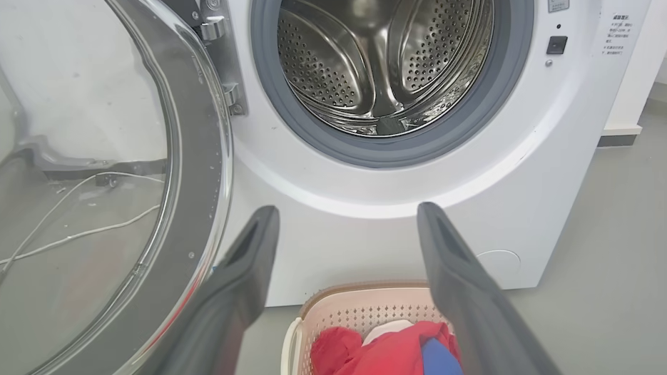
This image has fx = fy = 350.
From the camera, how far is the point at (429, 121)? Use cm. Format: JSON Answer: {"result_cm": 50.6}
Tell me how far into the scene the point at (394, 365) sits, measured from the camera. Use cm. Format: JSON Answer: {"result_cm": 44.3}
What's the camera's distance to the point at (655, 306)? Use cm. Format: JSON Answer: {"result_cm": 61.4}
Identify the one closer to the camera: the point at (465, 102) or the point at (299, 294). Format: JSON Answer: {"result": "point at (465, 102)"}
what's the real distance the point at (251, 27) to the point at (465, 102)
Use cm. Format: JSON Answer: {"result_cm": 29.4}
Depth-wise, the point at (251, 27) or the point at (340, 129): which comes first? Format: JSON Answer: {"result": "point at (251, 27)"}
